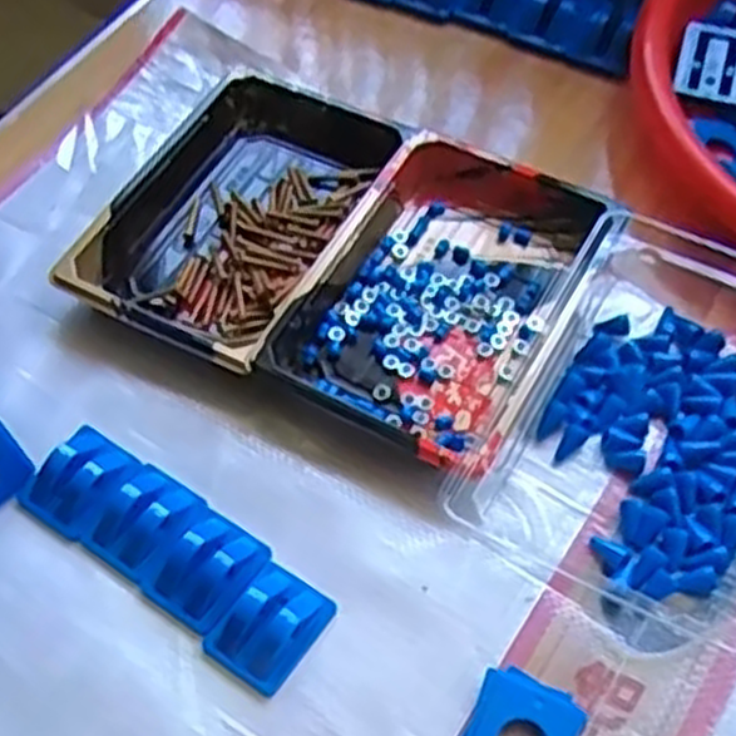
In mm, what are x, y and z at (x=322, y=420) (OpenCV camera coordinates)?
(-19, 22, 414)

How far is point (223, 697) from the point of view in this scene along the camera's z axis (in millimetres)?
356

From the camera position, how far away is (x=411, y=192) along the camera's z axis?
1.651ft

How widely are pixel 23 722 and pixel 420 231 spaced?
284 millimetres

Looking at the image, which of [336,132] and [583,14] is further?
[583,14]

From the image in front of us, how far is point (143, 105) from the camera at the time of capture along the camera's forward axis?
0.55 metres

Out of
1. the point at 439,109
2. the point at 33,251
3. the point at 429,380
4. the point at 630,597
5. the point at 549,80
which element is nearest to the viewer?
the point at 630,597

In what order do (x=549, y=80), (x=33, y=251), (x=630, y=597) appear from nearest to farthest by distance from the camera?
(x=630, y=597) < (x=33, y=251) < (x=549, y=80)

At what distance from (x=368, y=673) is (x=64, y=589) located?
0.12 m

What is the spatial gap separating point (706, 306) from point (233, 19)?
324mm

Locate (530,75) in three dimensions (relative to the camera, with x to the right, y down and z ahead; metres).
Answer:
(0.089, -0.160, 0.570)

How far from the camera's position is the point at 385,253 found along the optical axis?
47.4 cm

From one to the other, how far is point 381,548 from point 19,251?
0.24 meters

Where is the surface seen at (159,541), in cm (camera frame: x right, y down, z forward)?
(-8.2, 6.8, 38.1)

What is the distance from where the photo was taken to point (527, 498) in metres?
0.41

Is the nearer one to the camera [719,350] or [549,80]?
[719,350]

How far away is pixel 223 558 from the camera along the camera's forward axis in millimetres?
373

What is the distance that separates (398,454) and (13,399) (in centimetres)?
17.9

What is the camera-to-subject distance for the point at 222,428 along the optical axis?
1.383 ft

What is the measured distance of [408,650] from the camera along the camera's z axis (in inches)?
14.44

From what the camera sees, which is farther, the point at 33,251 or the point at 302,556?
the point at 33,251

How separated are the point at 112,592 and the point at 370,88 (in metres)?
0.45

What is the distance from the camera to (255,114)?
20.86 inches
